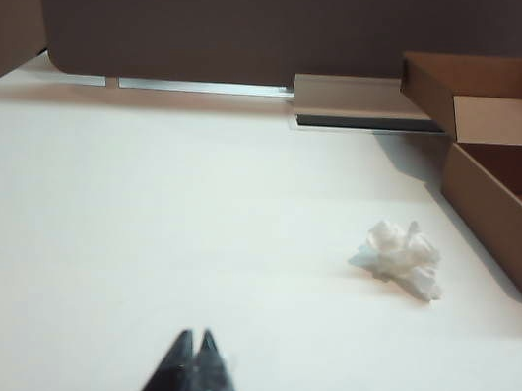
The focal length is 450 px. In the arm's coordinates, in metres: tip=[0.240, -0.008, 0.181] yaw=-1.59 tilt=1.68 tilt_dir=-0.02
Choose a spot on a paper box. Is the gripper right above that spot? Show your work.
Paper box: at (498, 198)
Going straight down, the gripper lands: below the picture
Error right in the picture ≈ 0.242 m
Error up in the picture ≈ 0.288 m
Picture right, in the arm's axes = (cos(yaw), sin(yaw)) = (cos(-1.59), sin(-1.59)) = (-0.019, -1.000)
Picture up, in the arm's axes = (-sin(yaw), cos(yaw)) = (1.000, -0.019)
Move = error right × picture right + error up × picture up = 0.242 × (-0.019, -1.000) + 0.288 × (1.000, -0.019) = (0.283, -0.247) m
Goal = tip + move = (0.240, -0.008) + (0.283, -0.247) = (0.523, -0.255) m
Distance to move = √(0.283² + (-0.247)²) = 0.376 m
Lined up (within 0.02 m)? 0.376 ≥ 0.02, so no
